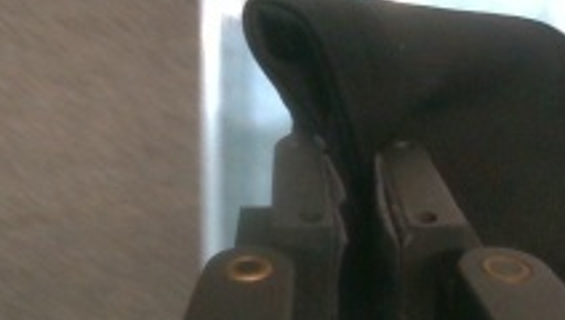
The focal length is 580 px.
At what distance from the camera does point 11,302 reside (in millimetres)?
775

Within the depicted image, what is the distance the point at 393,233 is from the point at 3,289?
0.806 meters

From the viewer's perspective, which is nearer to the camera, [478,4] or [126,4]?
[478,4]

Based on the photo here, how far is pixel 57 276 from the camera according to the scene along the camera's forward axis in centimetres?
76.7

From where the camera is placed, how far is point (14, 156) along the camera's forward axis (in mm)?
747

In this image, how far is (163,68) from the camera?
72.2 centimetres

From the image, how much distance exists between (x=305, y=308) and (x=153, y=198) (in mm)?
686

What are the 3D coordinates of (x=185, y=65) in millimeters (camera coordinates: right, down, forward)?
(-121, -118, 719)

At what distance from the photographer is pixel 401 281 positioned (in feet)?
0.262

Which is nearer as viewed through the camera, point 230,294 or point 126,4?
point 230,294

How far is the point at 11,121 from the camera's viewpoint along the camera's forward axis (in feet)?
2.428

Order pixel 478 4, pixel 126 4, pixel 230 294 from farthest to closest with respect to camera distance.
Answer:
1. pixel 126 4
2. pixel 478 4
3. pixel 230 294

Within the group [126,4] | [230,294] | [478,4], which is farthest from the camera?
[126,4]

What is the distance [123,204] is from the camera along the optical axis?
74.9cm

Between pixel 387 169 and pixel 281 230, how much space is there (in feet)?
0.089

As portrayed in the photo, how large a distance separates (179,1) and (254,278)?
680 millimetres

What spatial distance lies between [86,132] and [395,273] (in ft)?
2.336

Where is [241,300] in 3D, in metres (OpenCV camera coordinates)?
(-0.005, 0.016, 0.067)

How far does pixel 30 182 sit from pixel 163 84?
21.8 cm

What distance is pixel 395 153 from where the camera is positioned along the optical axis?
0.109 m

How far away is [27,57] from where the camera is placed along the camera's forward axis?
0.728 m

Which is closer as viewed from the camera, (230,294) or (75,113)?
(230,294)

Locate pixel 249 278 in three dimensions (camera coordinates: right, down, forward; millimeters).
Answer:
(-4, 14, 71)
